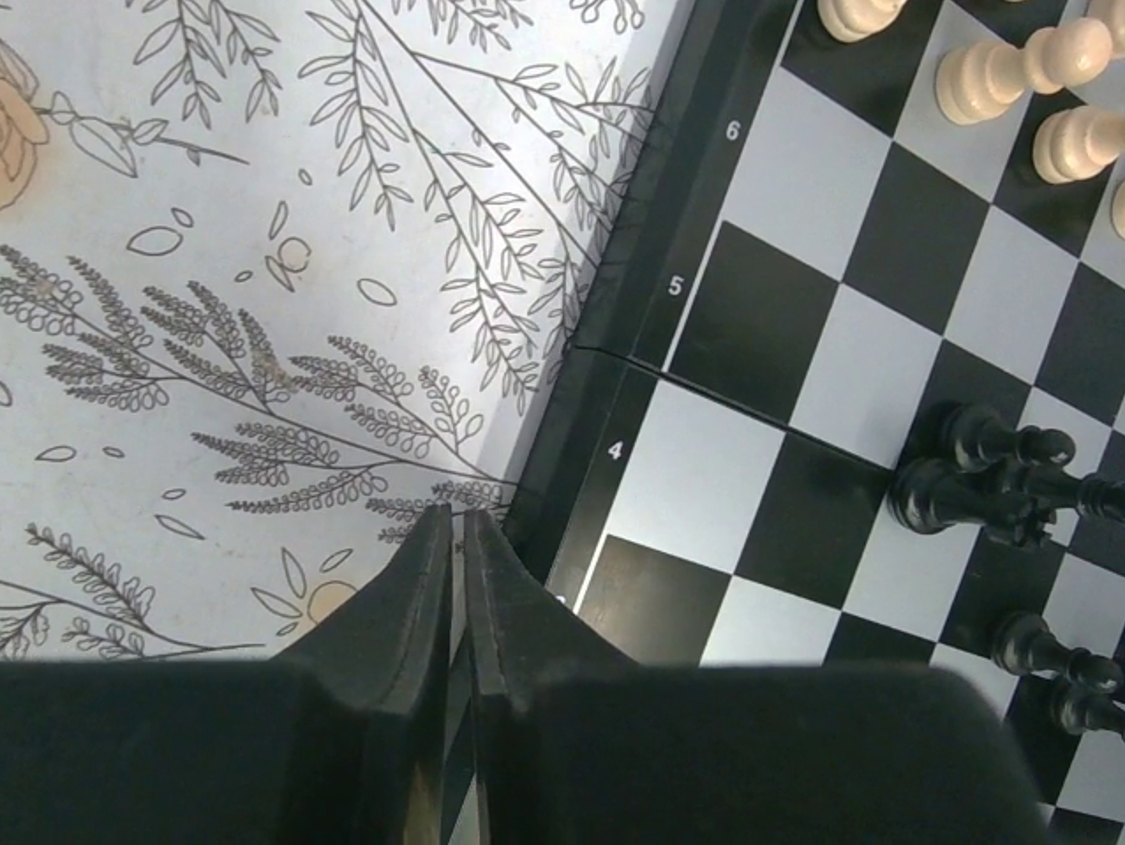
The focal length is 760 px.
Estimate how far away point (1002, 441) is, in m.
0.164
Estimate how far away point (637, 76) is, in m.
0.154
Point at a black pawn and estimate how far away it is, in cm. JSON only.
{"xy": [1027, 650], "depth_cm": 18.1}
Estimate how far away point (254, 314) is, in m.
0.137
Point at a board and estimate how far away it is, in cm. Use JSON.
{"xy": [856, 279], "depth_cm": 15.8}
